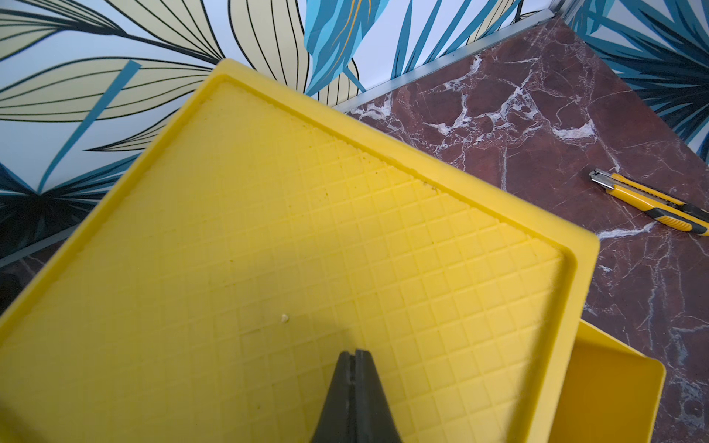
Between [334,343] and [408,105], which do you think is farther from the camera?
[408,105]

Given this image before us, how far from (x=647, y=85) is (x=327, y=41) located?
1.812ft

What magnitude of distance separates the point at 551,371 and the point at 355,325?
0.072m

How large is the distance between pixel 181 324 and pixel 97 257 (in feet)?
0.166

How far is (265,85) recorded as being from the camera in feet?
0.411

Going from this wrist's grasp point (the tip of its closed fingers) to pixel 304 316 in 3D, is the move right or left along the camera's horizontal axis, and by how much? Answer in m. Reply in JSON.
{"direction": "left", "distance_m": 0.020}

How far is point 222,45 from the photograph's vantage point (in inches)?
10.85

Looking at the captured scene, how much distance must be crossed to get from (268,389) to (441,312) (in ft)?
0.234

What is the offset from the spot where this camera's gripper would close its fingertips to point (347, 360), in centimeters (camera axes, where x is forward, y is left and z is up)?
(-0.8, 0.2, 0.4)

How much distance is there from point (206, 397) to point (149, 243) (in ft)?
0.217

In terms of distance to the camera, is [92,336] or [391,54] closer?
[92,336]

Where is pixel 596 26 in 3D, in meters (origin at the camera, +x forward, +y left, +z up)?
(0.457, -0.448, 0.335)

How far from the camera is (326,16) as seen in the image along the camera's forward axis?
30.3 centimetres

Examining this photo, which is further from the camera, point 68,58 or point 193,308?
point 68,58

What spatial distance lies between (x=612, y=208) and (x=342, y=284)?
0.437 m

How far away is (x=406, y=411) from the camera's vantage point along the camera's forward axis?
0.089 meters

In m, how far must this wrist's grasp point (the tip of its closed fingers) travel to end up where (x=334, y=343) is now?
0.009

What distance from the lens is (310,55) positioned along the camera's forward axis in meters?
0.335

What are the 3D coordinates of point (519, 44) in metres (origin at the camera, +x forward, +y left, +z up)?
(0.429, -0.287, 0.285)

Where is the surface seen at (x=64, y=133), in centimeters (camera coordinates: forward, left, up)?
(27.3, 31.9, 8.9)

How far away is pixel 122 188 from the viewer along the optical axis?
115 mm

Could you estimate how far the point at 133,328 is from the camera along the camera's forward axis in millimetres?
102

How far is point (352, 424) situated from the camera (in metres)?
0.064

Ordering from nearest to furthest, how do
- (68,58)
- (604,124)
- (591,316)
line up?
(68,58)
(591,316)
(604,124)

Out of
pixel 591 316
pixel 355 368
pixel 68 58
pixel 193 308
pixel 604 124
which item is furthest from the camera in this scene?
pixel 604 124

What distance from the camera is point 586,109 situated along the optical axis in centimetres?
38.9

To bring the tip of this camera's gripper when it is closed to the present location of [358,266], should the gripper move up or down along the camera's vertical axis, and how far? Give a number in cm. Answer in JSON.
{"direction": "up", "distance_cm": 3.2}
